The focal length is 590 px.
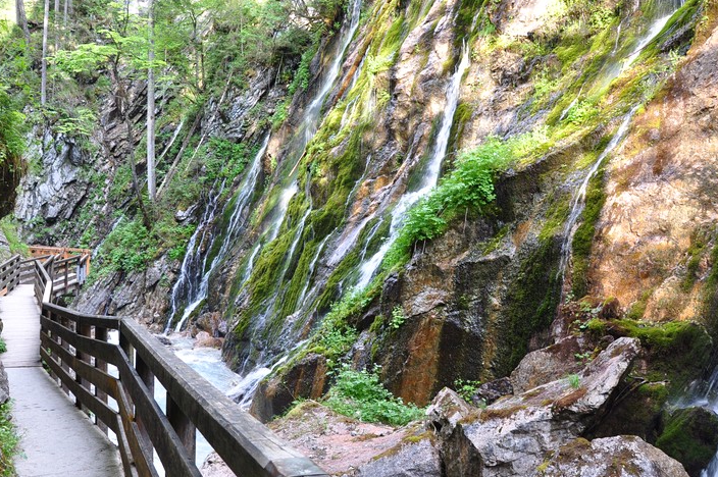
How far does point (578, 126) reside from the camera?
7.65m

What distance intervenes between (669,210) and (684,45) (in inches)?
99.6

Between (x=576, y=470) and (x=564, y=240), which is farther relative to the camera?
(x=564, y=240)

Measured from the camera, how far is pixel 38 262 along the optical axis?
700 inches

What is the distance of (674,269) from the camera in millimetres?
5615

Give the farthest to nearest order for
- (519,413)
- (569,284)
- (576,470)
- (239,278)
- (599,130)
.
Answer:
1. (239,278)
2. (599,130)
3. (569,284)
4. (519,413)
5. (576,470)

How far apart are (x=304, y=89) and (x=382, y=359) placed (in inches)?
629

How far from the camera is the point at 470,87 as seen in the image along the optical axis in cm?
1076

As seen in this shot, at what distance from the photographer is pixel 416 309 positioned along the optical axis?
731 cm

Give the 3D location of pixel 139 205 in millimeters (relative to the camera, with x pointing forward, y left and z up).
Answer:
(24855, 9339, 1407)

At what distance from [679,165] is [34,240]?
3412 cm

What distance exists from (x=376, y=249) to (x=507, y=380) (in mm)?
4425

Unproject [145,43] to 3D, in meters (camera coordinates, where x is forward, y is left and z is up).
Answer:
(21.01, 7.65, 6.99)

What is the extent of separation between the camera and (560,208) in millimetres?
6860

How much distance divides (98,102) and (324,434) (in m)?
33.4

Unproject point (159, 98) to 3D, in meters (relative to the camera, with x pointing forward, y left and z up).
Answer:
(32.91, 11.19, 7.86)

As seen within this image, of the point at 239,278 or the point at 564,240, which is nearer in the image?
the point at 564,240

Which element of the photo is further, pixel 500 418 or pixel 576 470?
pixel 500 418

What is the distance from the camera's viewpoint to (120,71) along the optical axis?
32632 mm

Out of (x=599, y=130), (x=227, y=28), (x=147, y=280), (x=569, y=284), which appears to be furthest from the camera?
(x=227, y=28)

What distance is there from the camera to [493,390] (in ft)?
20.0

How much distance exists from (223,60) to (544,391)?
25.3 metres

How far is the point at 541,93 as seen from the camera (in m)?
9.55
